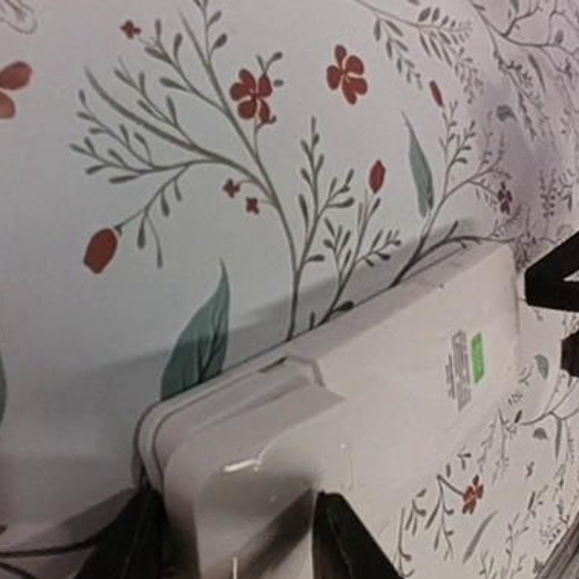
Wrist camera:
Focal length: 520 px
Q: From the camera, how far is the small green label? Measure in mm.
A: 143
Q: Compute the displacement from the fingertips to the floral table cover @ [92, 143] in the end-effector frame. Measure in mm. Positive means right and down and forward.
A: (-27, -66, 29)
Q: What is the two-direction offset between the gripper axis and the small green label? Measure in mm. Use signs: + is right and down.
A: (71, -2)
